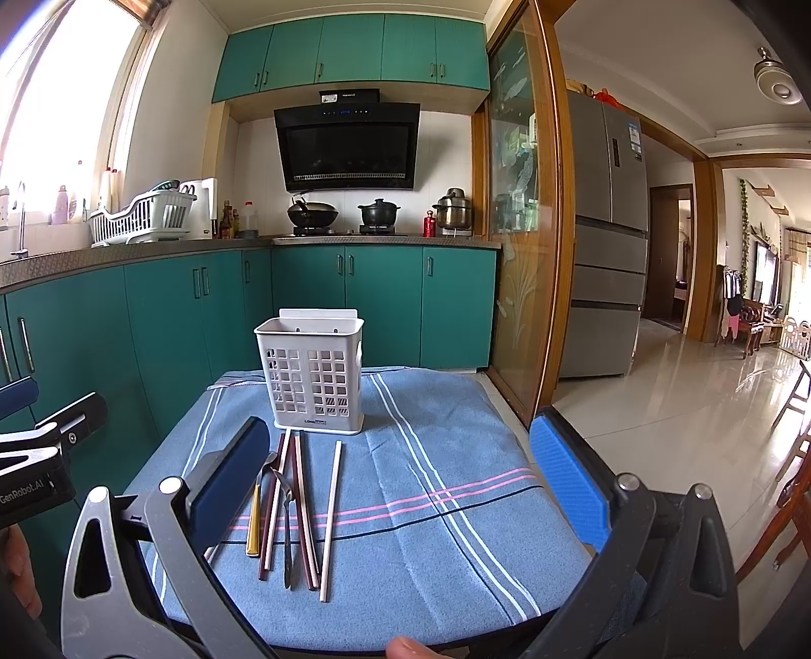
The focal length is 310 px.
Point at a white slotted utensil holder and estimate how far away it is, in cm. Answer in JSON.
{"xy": [316, 375], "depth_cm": 40.2}
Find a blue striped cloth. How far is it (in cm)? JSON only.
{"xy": [431, 507], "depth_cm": 29.7}
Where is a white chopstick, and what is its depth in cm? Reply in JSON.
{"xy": [331, 512], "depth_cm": 28.1}
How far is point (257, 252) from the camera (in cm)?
139.2
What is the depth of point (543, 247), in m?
1.187
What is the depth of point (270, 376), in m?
0.407
